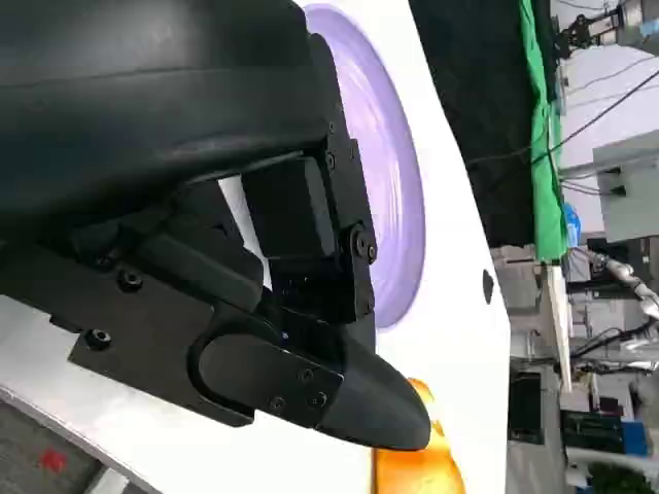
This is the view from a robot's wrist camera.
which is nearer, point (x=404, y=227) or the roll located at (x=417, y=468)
Pretty sure it's the roll located at (x=417, y=468).
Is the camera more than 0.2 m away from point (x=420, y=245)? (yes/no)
yes
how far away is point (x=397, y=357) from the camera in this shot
The depth is 32.8 cm.
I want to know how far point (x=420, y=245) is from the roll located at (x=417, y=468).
approx 16.7 cm
